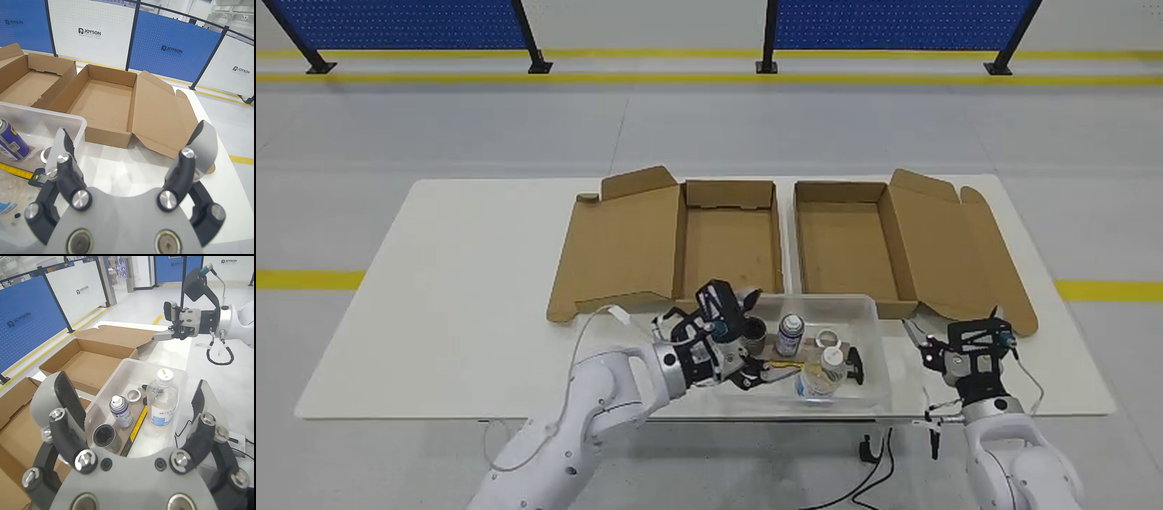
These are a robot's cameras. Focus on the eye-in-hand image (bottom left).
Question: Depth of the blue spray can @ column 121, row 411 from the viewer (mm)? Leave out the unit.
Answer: 286

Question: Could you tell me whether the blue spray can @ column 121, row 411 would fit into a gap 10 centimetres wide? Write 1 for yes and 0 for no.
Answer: 1

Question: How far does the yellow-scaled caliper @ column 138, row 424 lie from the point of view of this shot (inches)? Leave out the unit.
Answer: 13.6

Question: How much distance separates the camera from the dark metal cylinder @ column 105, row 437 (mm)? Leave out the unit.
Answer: 283

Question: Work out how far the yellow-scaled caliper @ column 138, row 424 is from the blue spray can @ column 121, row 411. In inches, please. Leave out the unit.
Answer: 3.5

